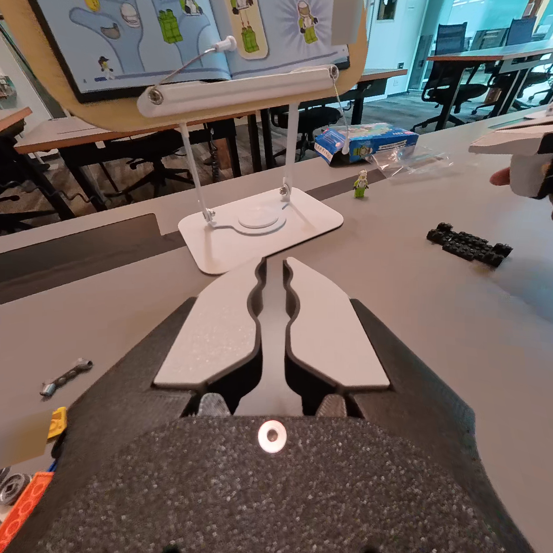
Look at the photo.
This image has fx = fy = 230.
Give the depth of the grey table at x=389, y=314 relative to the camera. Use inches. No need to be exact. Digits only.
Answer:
9
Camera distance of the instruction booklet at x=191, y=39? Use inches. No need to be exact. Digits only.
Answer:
8
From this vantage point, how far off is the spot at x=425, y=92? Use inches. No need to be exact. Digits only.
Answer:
110
